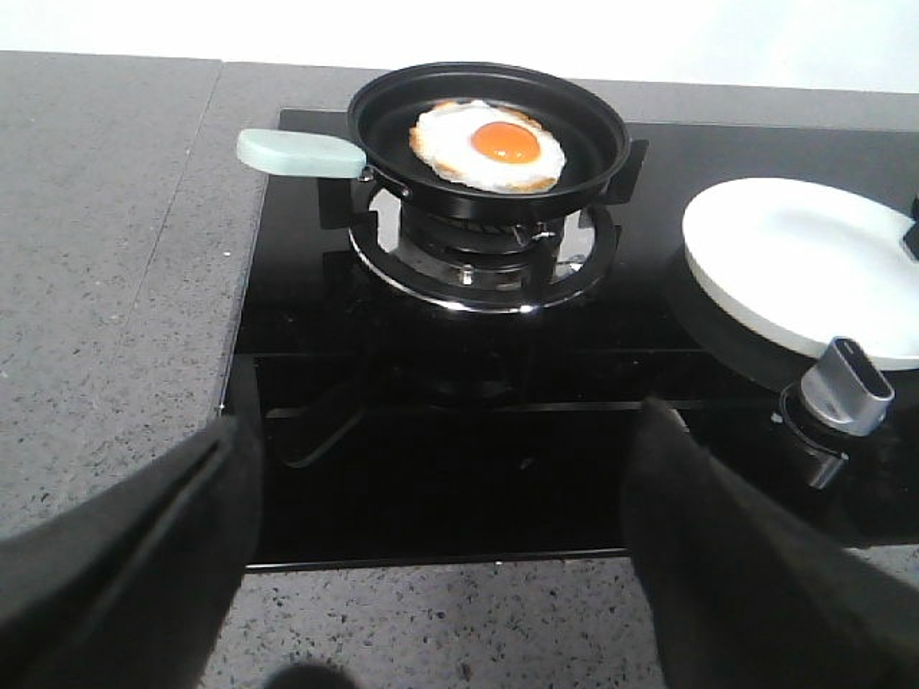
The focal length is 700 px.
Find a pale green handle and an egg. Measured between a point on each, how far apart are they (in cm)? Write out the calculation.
Pale green handle: pixel (289, 154), depth ~ 31.6 cm
Egg: pixel (483, 147), depth ~ 41.4 cm
Gap in the image plane ~ 9.4 cm
Depth gap = 41.4 - 31.6 = 9.8 cm
Total distance = sqrt(gap in the image plane**2 + depth gap**2) = sqrt(9.4**2 + 9.8**2) = 13.6 cm
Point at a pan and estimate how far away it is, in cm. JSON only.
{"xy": [592, 135], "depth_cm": 43.7}
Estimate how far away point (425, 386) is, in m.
0.368
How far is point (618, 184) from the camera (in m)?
0.480
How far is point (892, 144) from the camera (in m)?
0.638
